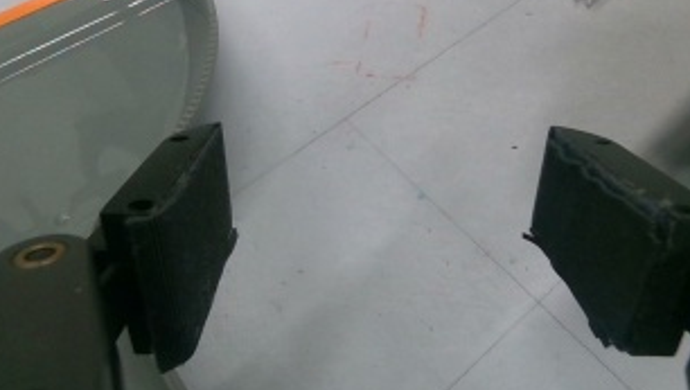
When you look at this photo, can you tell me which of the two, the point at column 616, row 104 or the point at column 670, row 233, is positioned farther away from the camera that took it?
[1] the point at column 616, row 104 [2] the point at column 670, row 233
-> [1] the point at column 616, row 104
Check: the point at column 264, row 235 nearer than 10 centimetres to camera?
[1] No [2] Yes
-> [1] No
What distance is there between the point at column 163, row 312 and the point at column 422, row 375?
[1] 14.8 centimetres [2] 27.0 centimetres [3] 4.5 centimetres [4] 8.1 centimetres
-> [4] 8.1 centimetres
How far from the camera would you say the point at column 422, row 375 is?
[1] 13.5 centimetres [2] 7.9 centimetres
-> [1] 13.5 centimetres
